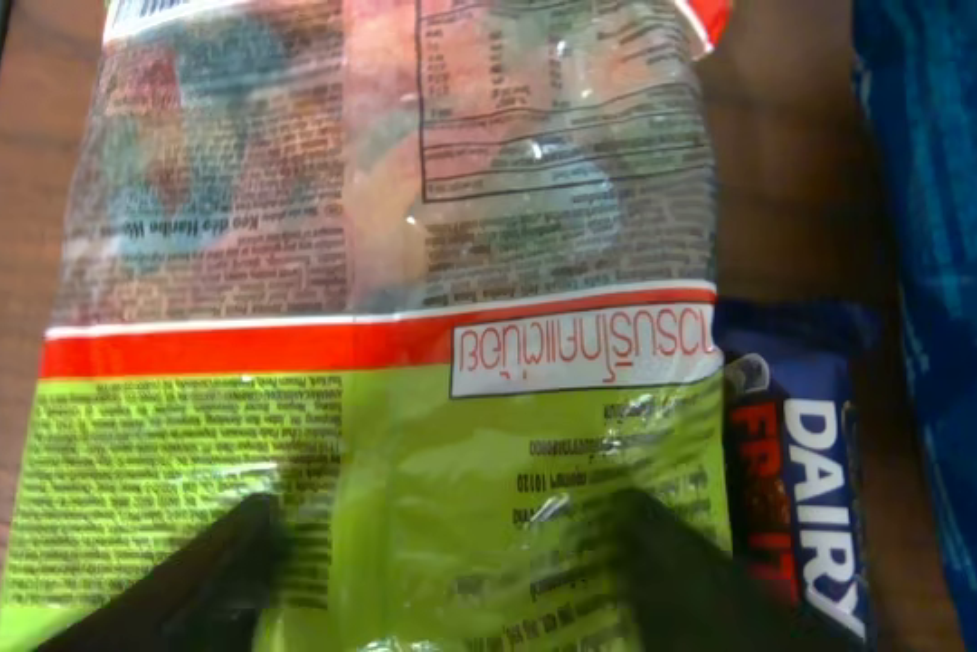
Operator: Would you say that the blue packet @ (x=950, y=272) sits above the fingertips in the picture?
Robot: yes
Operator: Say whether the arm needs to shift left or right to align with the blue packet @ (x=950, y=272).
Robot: right
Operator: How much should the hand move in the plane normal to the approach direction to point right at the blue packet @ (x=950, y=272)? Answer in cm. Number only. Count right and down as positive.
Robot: 9.2, -3.6
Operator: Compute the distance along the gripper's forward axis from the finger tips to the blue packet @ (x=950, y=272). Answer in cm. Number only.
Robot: 2.7
